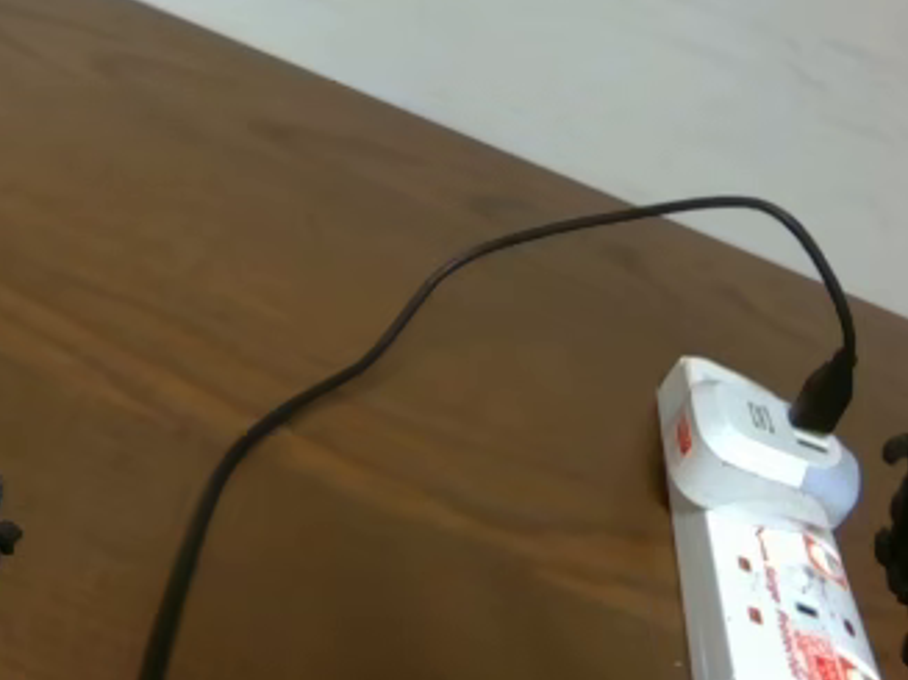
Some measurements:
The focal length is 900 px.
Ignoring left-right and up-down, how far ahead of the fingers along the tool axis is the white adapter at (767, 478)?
0.195m
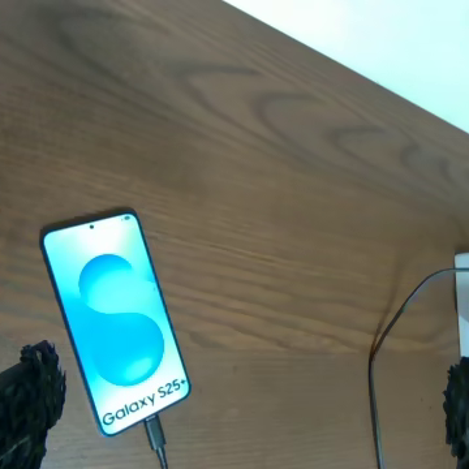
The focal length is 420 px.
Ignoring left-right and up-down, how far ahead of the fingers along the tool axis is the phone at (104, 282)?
0.200m
